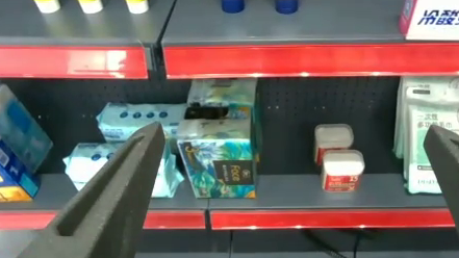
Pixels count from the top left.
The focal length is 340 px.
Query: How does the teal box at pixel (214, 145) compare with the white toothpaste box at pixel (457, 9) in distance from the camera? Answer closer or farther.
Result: farther
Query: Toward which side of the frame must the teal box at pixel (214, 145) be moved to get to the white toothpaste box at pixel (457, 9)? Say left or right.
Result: right
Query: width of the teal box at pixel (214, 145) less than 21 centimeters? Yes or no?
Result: yes
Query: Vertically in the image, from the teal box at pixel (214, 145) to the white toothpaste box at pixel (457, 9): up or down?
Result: up
